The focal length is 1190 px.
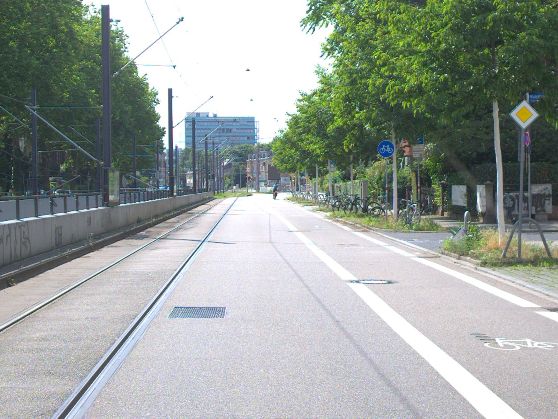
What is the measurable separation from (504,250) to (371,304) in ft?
30.9

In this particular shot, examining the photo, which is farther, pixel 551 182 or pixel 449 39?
pixel 551 182

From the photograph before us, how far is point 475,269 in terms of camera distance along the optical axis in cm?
2209

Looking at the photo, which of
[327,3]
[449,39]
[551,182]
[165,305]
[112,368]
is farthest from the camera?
[327,3]

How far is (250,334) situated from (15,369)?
3047 millimetres

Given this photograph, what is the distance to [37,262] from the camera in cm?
2166

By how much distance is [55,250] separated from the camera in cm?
2493

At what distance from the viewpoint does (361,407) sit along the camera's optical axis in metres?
8.28

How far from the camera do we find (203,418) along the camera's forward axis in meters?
7.89

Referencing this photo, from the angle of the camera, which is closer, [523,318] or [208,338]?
[208,338]

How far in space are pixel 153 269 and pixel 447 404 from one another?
13601 millimetres

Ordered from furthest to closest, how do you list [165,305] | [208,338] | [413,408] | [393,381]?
[165,305] > [208,338] > [393,381] > [413,408]

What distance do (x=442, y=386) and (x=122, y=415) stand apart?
105 inches

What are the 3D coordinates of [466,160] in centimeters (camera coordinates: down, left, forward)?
(-214, -819, 5239)

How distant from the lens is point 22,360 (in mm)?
10456

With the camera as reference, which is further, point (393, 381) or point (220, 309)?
point (220, 309)

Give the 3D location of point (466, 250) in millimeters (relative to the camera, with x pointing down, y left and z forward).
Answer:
(872, -4016, 25614)

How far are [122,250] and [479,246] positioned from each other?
8.39 m

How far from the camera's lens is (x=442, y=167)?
2169 inches

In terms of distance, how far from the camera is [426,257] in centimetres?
2607

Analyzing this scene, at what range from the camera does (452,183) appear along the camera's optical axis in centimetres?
5184

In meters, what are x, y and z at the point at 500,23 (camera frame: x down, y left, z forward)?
(-3.88, -4.66, 25.24)

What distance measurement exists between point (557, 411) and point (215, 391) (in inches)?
96.8
